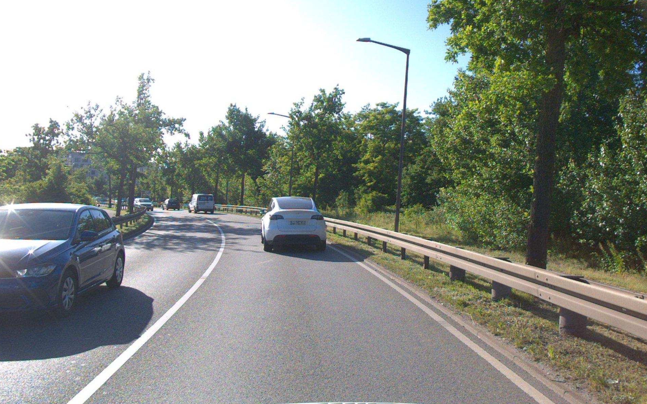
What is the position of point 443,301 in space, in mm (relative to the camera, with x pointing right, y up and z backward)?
(1770, -1400, -8100)

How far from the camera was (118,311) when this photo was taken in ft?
24.7

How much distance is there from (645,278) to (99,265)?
11648 millimetres

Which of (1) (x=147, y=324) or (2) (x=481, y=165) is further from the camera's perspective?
(2) (x=481, y=165)

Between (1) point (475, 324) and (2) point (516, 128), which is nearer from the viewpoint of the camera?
(1) point (475, 324)

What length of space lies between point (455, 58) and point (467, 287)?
13.9 feet

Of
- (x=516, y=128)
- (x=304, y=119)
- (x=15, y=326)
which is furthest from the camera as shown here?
(x=304, y=119)

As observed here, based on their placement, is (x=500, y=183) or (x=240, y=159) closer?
(x=500, y=183)

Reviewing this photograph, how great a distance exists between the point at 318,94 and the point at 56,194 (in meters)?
15.3

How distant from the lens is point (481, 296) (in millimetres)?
7975

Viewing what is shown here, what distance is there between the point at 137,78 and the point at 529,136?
31.4 metres

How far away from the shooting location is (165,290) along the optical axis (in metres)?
9.22

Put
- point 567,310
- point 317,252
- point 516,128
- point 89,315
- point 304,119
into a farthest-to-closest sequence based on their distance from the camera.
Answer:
1. point 304,119
2. point 516,128
3. point 317,252
4. point 89,315
5. point 567,310

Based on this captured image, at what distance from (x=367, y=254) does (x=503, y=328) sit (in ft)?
28.6

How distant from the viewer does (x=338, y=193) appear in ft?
213

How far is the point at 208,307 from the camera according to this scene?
779 cm

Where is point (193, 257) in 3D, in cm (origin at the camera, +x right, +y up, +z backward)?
(-354, -143, -1501)

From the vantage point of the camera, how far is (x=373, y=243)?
18363 mm

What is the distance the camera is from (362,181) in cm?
6270

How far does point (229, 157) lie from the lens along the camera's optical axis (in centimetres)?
5369

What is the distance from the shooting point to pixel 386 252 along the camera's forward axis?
1523 cm

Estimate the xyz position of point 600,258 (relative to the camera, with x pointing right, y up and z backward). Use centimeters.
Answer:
(782, -152, -1544)

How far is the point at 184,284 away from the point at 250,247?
7.84m
